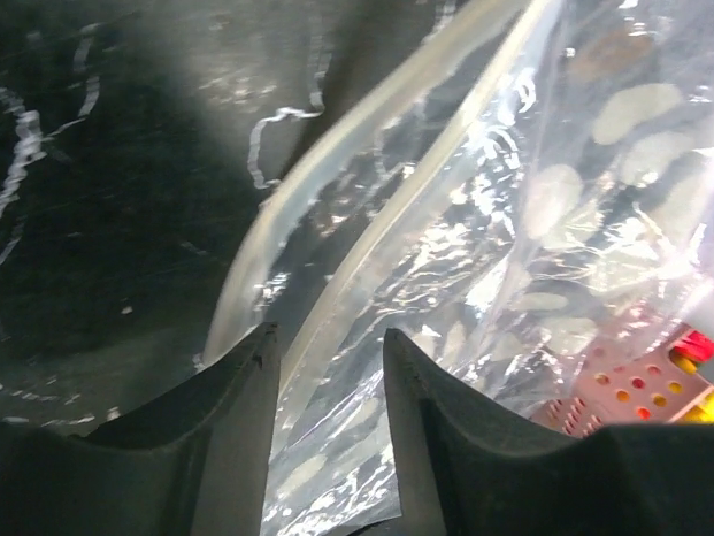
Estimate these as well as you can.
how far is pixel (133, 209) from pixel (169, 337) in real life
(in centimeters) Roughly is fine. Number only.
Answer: 5
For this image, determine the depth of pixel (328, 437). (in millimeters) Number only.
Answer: 213
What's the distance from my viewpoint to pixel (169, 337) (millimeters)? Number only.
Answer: 143
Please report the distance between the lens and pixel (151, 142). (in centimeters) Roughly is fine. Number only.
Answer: 10
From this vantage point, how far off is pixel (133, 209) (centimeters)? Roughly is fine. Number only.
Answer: 11
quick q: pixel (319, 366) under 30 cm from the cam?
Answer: yep
